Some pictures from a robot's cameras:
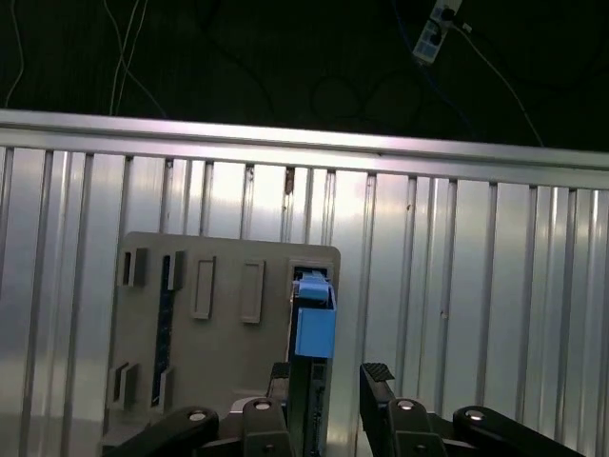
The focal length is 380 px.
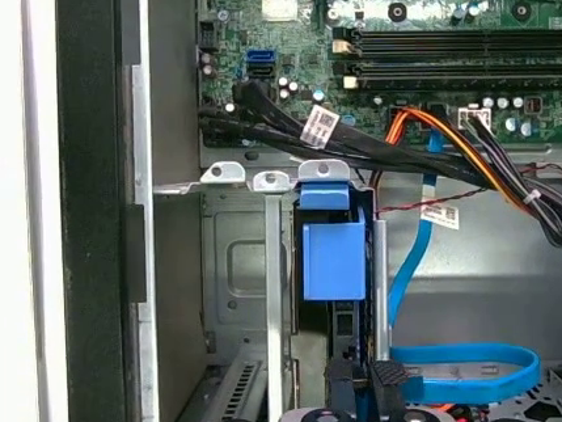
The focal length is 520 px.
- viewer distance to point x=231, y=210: 335 millimetres
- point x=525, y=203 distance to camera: 251 millimetres
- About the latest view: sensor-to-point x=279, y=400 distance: 187 millimetres
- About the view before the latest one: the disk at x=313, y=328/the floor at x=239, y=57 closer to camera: the disk
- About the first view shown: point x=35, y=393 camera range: 363 millimetres
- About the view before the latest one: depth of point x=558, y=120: 1194 millimetres
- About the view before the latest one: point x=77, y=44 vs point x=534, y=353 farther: point x=77, y=44
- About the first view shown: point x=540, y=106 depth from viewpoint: 1196 millimetres
